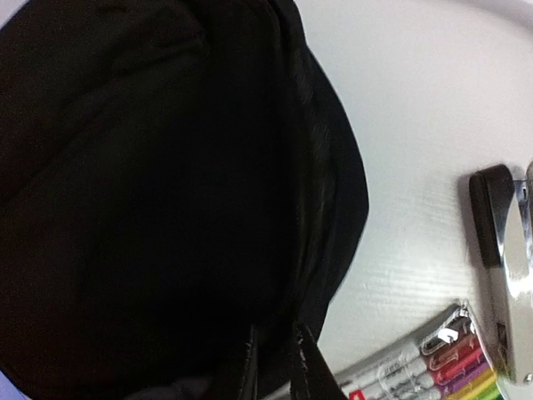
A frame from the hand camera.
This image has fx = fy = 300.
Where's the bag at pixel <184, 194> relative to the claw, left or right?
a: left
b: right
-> a
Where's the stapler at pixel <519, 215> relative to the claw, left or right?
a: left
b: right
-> b
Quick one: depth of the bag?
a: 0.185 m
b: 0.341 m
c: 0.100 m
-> a
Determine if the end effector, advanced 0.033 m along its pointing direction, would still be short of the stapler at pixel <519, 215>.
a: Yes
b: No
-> a
